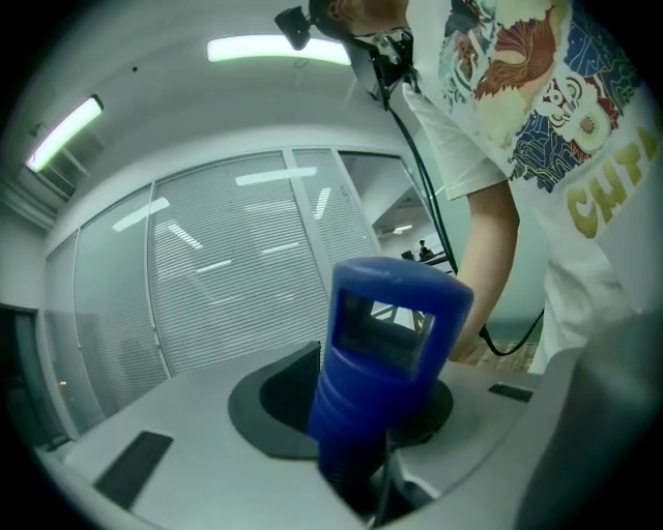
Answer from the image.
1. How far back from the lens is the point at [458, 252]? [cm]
144.7cm
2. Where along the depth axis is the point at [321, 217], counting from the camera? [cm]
114.9cm
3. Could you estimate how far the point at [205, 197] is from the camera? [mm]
931mm
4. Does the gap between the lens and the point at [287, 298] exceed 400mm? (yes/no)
yes
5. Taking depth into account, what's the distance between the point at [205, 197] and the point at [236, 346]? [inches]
43.0in
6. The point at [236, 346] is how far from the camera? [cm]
80.2cm
